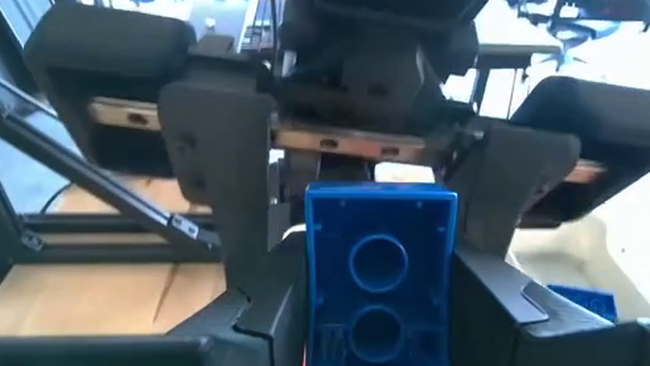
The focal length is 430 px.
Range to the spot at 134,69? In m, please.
Looks like 0.107m.
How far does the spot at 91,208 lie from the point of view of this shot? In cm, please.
Depth: 56.8cm.
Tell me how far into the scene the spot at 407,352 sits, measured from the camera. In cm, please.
Roughly 9.2cm from the viewpoint.
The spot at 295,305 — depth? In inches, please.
Estimated at 3.1in.
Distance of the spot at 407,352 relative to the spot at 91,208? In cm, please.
I'd say 57.8cm.
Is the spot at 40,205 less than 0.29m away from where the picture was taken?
Nope
